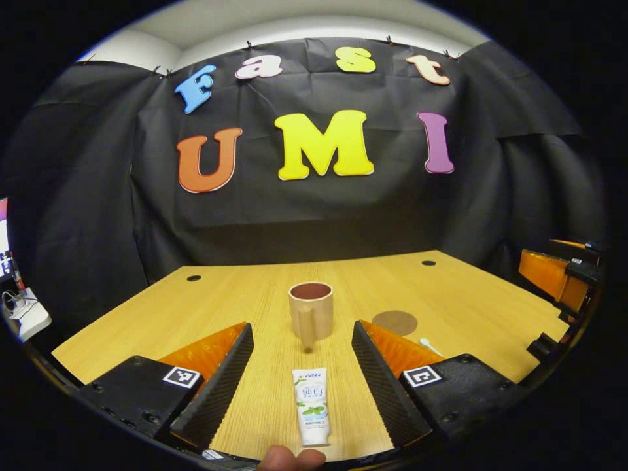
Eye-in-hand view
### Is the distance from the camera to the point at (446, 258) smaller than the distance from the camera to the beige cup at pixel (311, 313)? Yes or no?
no

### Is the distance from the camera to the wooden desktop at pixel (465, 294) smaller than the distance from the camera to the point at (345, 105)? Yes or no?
yes

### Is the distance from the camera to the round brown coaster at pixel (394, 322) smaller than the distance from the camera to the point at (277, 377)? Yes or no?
no

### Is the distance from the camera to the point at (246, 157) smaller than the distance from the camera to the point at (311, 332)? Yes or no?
no

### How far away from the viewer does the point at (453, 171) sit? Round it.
66 centimetres

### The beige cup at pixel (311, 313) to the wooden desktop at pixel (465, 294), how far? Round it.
36 centimetres

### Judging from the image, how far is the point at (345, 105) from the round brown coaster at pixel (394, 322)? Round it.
81 centimetres

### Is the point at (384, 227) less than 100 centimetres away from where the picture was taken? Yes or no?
yes

